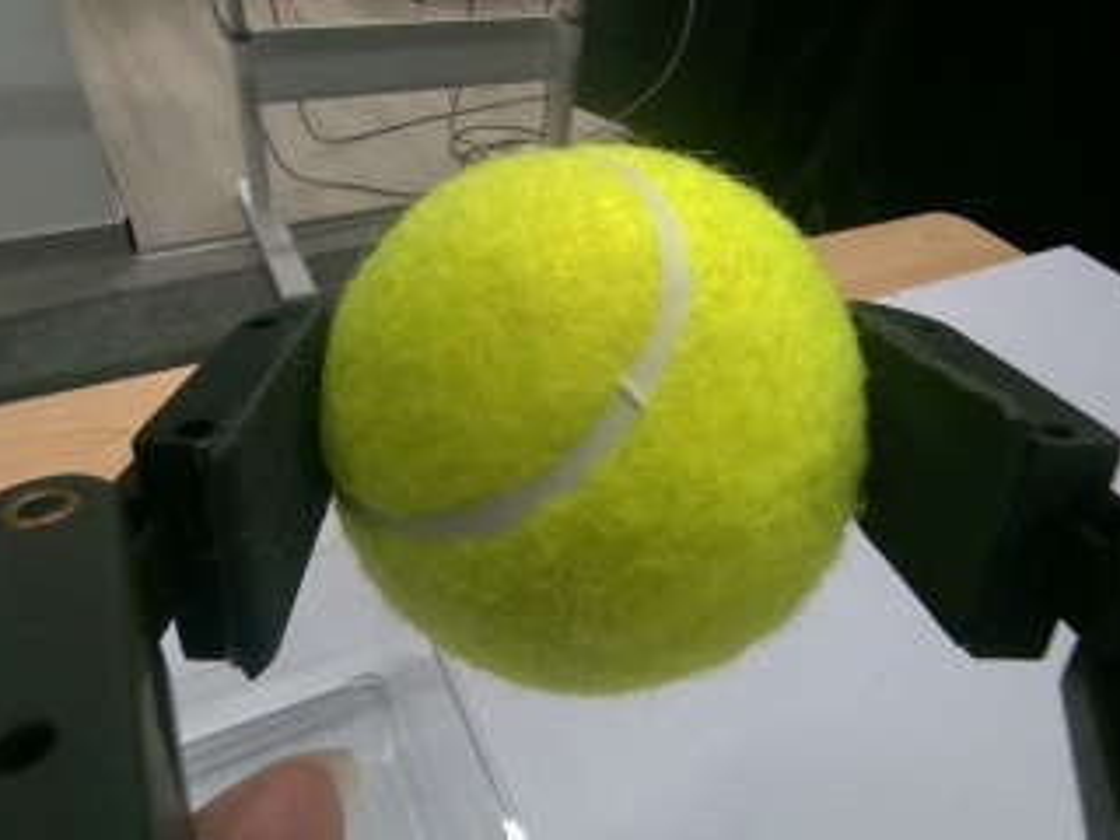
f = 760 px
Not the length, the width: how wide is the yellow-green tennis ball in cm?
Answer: 6.5 cm
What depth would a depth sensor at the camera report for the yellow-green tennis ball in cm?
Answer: 7.8 cm
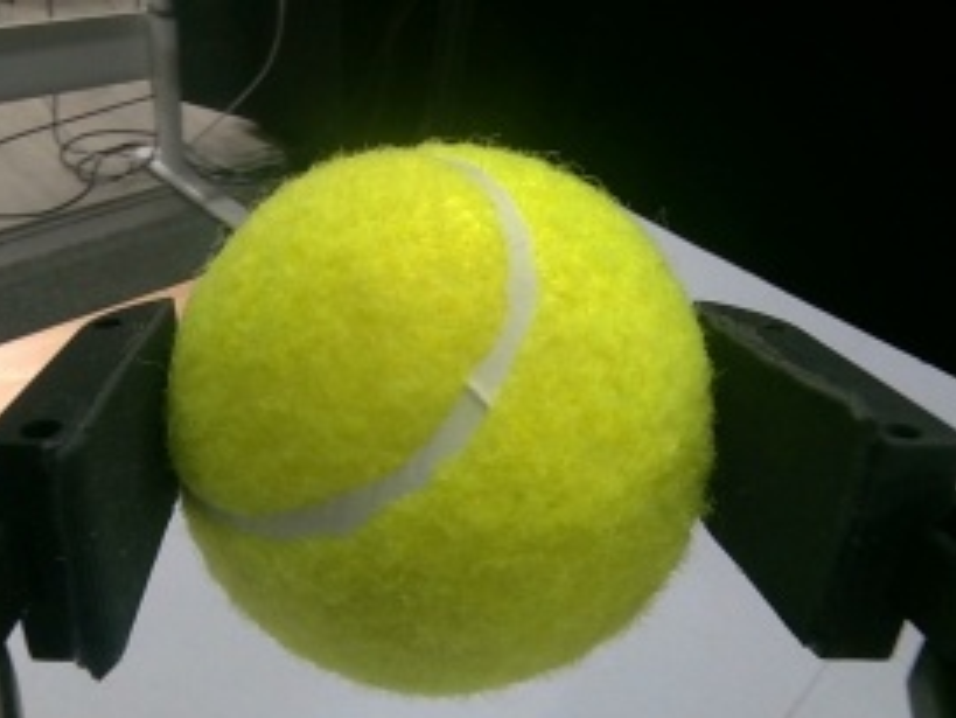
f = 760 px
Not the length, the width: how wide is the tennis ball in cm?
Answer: 6.7 cm
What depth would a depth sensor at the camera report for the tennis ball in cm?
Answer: 7.9 cm
